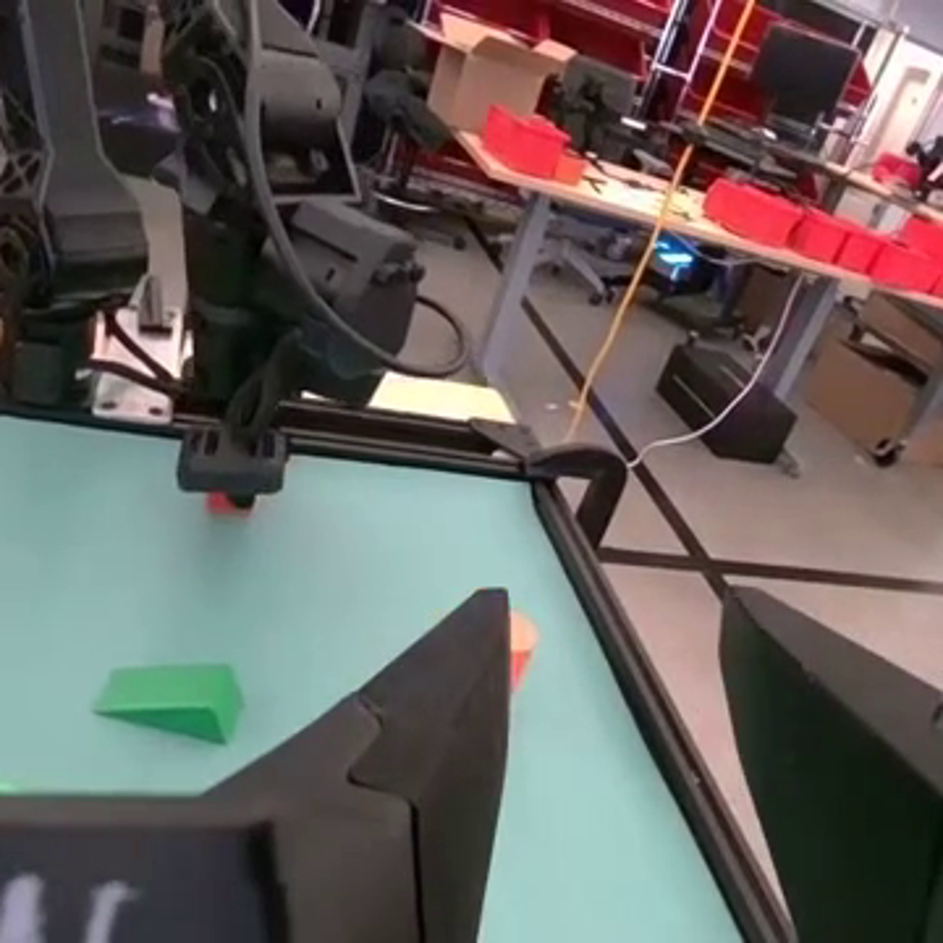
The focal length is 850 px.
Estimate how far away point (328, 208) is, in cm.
41.6
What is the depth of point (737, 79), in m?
3.609
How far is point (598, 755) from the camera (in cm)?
46.5
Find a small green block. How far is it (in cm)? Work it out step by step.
Location: (176, 698)
Opposite edges: (109, 678), (239, 709)
Apparent span = sqrt((239 - 109)^2 + (709 - 678)^2) = 134 px
Actual span: about 6.4 cm
Distance = focal length * actual span / apparent span = 850 * 6.4 / 134 = 40.6 cm
